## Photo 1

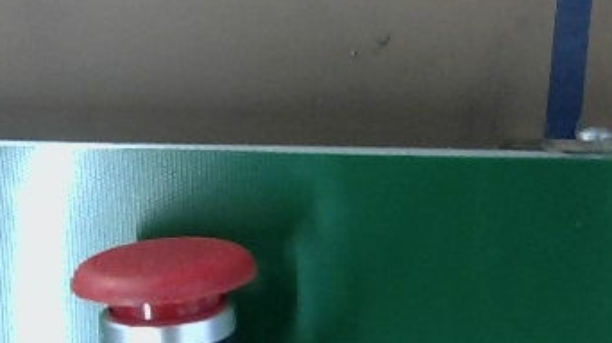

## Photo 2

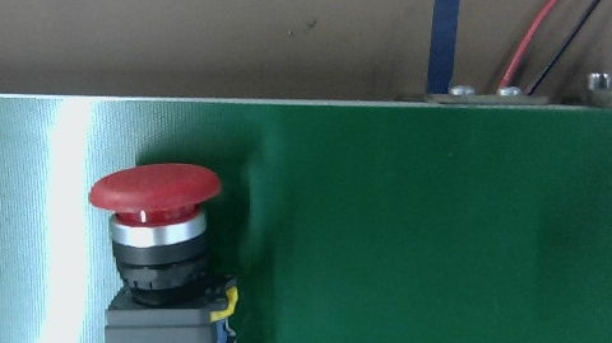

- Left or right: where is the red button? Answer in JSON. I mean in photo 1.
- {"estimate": "left"}
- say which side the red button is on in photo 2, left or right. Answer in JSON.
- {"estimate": "left"}
